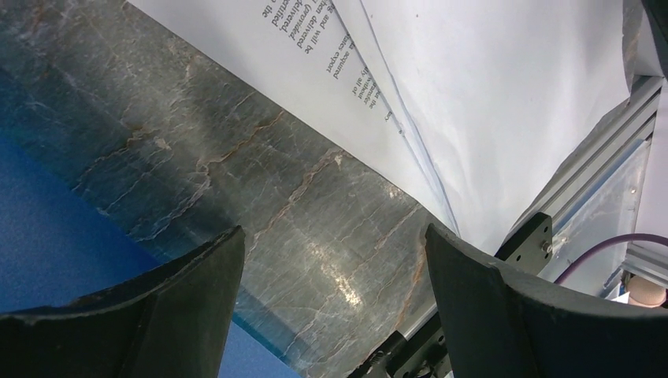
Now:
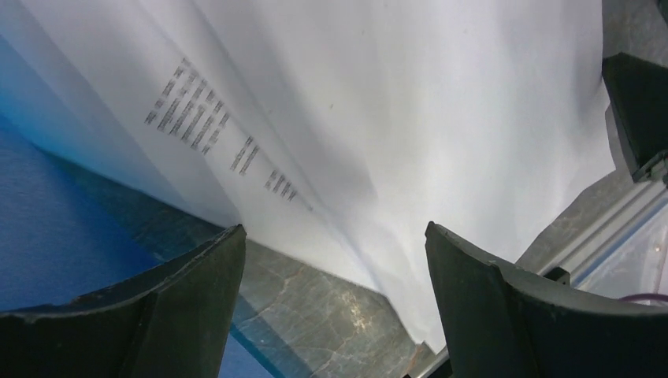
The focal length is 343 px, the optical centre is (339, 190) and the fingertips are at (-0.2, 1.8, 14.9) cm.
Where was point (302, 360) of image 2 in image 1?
[283, 321]
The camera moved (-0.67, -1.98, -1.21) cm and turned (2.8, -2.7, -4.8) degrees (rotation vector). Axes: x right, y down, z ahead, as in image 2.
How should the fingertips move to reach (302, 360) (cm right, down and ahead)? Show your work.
Same point in image 1: (283, 321)
Lens distortion: small
With the camera's turn undone = (283, 321) rotated by (-2.8, 2.7, 4.8) degrees = (287, 335)
Shift in y = 335 − 360 = -25 px
Pixels from centre = 335 − 190 = 145 px
Depth = (focal length × move down − pixels from centre × move ahead) / shift = (343 × (-1.98) − 145 × (-1.21)) / (-25) = (-679.14 − (-175.45)) / (-25) = -503.69 / (-25) = 20.1 cm
Right of the camera = (x − centre x) × depth / focal length = (302 − 339) × 20.1 / 343 = -2.2 cm
Down from the camera = (y − centre y) × depth / focal length = (360 − 190) × 20.1 / 343 = 10.0 cm
From the fingertips = (right, down, depth) − fingertips = (-2.2, 10.0, 20.1) − (-0.2, 1.8, 14.9) = (-2.0, 8.2, 5.2) cm
Between the fingers? no
